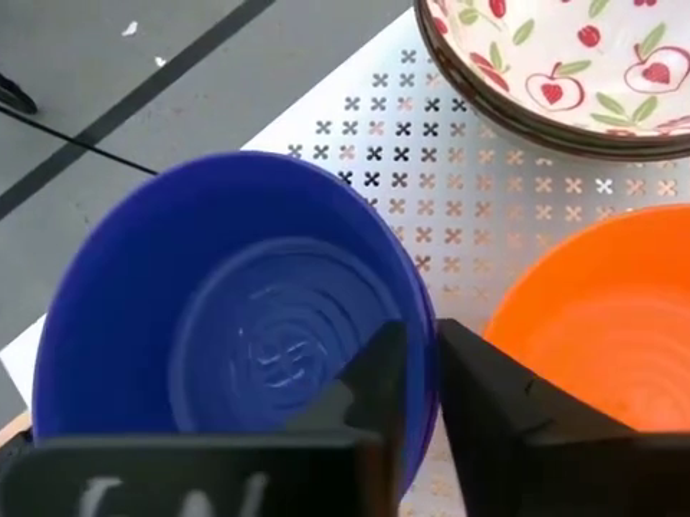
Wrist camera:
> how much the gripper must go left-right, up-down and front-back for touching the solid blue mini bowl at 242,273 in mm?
Left 54 millimeters; up 3 millimeters; forward 39 millimeters
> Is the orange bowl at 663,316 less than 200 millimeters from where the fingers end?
Yes
